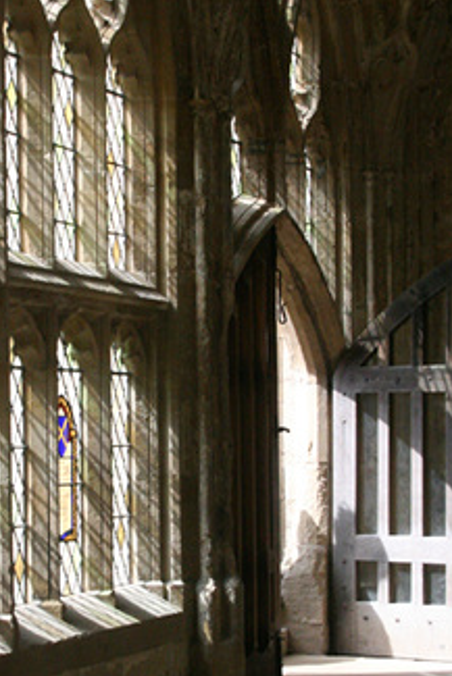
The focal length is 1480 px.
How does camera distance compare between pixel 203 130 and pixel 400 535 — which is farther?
pixel 400 535

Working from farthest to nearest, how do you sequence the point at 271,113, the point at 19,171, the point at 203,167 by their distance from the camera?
the point at 271,113, the point at 203,167, the point at 19,171

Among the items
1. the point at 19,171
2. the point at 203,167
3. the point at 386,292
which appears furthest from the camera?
the point at 386,292

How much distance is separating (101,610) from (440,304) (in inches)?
256

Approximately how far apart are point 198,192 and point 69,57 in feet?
3.70

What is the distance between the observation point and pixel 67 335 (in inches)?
298

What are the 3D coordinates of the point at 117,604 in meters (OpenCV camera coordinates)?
(-0.57, 1.41, 7.76)

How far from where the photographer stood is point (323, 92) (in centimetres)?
1171

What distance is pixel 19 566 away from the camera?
7.02 metres

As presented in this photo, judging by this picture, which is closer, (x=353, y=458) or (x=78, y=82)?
(x=78, y=82)

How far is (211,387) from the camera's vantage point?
841cm

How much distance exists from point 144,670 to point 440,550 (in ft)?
12.0

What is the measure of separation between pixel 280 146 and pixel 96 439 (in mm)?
3436

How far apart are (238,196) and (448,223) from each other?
362cm

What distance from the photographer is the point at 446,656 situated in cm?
1077

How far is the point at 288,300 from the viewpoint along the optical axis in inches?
444

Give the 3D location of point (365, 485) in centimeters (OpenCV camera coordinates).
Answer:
(106, 113, 1135)

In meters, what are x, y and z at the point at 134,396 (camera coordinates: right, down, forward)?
(-0.52, 0.33, 8.34)

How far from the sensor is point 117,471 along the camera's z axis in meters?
8.17

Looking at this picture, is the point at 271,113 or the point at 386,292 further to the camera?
the point at 386,292

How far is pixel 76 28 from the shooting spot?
7.75 m

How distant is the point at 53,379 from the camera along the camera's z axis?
23.5 ft

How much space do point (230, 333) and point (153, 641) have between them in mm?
2274
